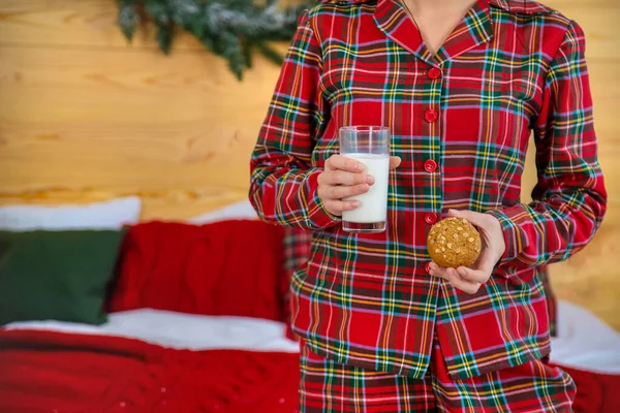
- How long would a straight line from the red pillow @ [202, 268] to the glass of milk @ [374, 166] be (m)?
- 1.52 meters
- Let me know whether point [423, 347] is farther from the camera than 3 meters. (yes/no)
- no
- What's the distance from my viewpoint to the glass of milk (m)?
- 1.33 meters
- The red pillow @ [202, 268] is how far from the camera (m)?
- 2.79 meters
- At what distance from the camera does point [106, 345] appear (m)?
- 2.48 meters
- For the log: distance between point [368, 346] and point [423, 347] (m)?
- 0.07 meters
